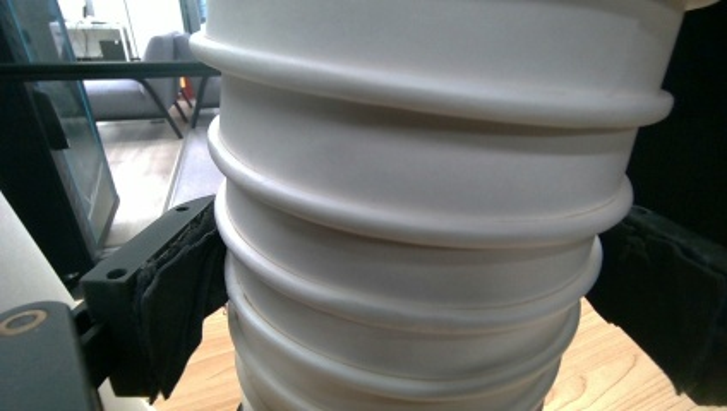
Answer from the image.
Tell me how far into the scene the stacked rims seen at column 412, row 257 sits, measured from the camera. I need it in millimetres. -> around 49 millimetres
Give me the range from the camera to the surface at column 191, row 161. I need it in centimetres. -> around 254.4 centimetres
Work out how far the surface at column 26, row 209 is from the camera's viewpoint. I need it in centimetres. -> around 112.9 centimetres
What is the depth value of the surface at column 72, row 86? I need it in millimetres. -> around 1447 millimetres
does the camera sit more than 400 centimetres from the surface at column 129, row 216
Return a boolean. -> false
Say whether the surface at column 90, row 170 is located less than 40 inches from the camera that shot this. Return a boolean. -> false
